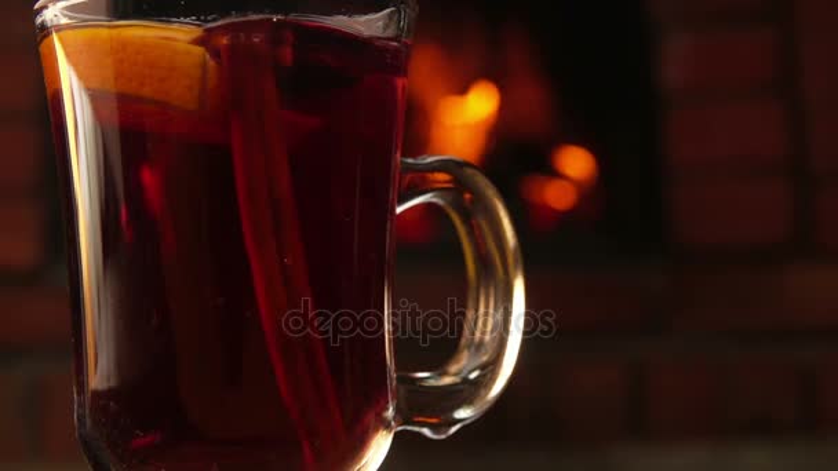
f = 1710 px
**Question:** The clear glass mug handle seen at 483,309 — how long is it, in centimeters? Leave out the unit.
**Answer:** 5.9

**Question:** distance from camera to the orange peel seen at 134,64, in centimeters? Leave out the unit.
**Answer:** 34.5

